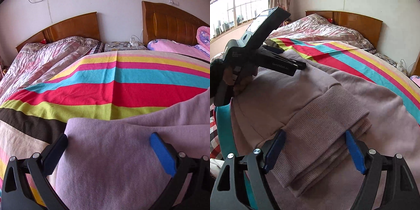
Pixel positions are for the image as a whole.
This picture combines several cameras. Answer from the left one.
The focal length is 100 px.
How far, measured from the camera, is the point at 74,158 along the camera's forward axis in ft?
0.28

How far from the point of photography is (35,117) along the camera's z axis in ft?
0.54

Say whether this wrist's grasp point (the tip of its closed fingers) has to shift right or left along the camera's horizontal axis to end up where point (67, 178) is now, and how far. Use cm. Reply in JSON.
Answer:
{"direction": "left", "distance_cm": 4.3}

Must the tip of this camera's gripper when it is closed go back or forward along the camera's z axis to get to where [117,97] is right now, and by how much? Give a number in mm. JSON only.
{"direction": "forward", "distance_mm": 46}

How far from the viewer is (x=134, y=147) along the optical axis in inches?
3.64

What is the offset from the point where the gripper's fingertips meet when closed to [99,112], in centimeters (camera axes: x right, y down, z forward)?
(-1.4, -2.5, 2.9)

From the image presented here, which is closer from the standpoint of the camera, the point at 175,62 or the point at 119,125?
the point at 119,125

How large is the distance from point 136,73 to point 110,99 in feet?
0.35

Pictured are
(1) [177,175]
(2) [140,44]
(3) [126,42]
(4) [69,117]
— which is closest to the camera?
(1) [177,175]

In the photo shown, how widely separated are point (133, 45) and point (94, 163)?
119.1 centimetres

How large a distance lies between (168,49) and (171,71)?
0.74 metres

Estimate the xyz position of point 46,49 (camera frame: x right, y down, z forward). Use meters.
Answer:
(-0.727, -0.678, 0.922)

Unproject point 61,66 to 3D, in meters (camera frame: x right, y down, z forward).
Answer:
(-0.332, -0.294, 0.665)

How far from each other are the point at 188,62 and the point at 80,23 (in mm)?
1279

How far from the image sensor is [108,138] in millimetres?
97

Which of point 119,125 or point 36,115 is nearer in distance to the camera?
point 119,125

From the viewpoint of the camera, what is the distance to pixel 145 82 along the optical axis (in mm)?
197

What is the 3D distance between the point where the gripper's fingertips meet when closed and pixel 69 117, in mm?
72

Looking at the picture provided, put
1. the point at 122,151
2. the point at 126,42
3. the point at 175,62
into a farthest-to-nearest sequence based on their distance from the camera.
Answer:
the point at 126,42, the point at 175,62, the point at 122,151

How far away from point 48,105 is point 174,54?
0.46m

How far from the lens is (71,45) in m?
0.87

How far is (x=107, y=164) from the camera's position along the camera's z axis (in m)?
0.08

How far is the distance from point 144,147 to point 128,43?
124.9cm

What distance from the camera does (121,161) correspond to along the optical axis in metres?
0.09

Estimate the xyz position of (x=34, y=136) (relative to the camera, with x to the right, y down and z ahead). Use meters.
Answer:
(-0.125, 0.054, 0.137)

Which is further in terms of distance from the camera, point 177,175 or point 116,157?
point 116,157

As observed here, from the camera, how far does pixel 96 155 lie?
0.09 metres
